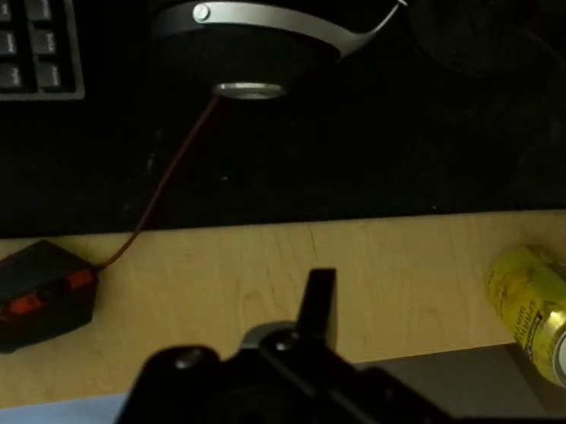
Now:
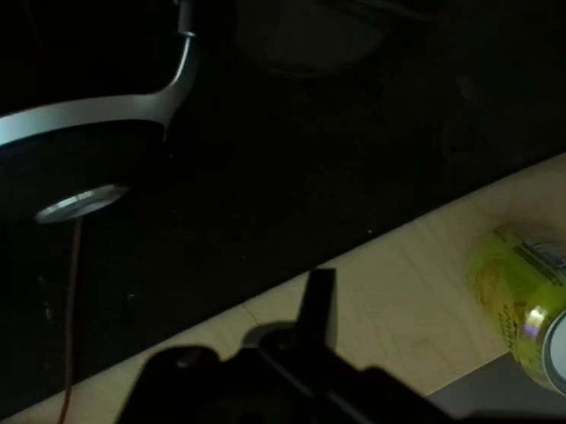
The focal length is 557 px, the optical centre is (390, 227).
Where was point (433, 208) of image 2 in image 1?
[488, 210]
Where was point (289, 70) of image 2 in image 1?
[436, 59]
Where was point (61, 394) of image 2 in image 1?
[127, 235]
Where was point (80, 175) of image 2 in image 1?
[273, 70]
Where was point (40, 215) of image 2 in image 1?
[219, 86]
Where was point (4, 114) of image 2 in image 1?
[256, 2]
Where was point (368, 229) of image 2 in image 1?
[433, 205]
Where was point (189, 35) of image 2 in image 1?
[400, 2]
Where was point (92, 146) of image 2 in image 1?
[298, 53]
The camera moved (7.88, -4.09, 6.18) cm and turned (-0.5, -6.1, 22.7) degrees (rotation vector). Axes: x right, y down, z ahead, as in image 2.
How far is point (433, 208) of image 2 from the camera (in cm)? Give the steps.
Same point in image 1: (488, 210)
Lens distortion: small
Without the rotation = (488, 210) rotated by (0.5, 6.1, -22.7) degrees = (533, 156)
Disparity in x = 533 − 433 = 100 px
Pixels from centre = 533 − 390 = 143 px
Depth = (focal length × move right − pixels from centre × move ahead) / disparity = (557 × 7.88 − 143 × 6.18) / 100 = (4389.16 − 883.74) / 100 = 3505.42 / 100 = 35.1 cm
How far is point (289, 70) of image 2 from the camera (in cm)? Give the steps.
Same point in image 1: (436, 59)
Lens distortion: small
Without the rotation = (436, 59) rotated by (0.5, 6.1, -22.7) degrees = (424, 36)
Disparity in x = 424 − 289 = 135 px
Pixels from centre = 424 − 390 = 34 px
Depth = (focal length × move right − pixels from centre × move ahead) / disparity = (557 × 7.88 − 34 × 6.18) / 135 = (4389.16 − 210.12) / 135 = 4179.04 / 135 = 31.0 cm
